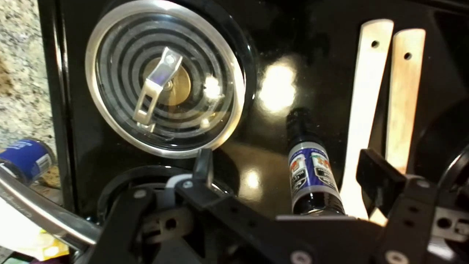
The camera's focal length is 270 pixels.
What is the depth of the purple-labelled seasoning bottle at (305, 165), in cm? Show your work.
Real span ~ 4.3 cm
Edge pixels: (289, 171), (328, 159)
Span in pixels = sqrt((328 - 289)**2 + (171 - 159)**2) = 41 px
Depth = focal length * real span / span in pixels = 270 * 4.3 / 41 = 28.3 cm
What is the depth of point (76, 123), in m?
0.344
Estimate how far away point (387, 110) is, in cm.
28.5
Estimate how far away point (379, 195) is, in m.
0.136
